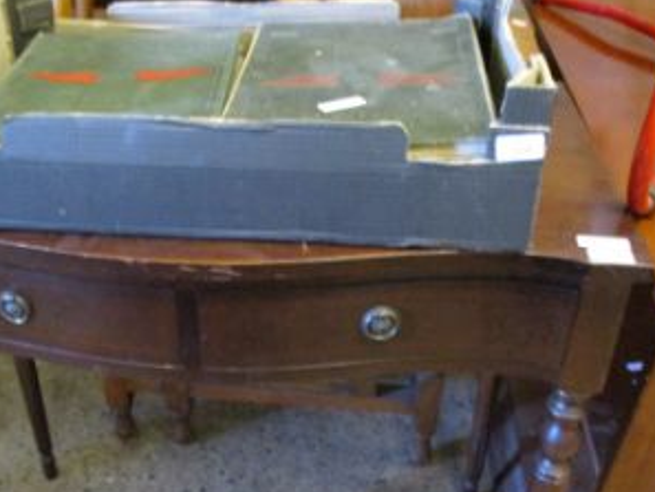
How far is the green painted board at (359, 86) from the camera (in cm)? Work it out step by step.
Endpoints: (226, 110), (492, 94)
Real size ≈ 24.5 cm
Apparent size = √((492 - 226)² + (110 - 94)²) = 266 px
Focal length ≈ 830 px
Depth = focal length · real size / apparent size = 830 · 24.5 / 266 = 76.4 cm
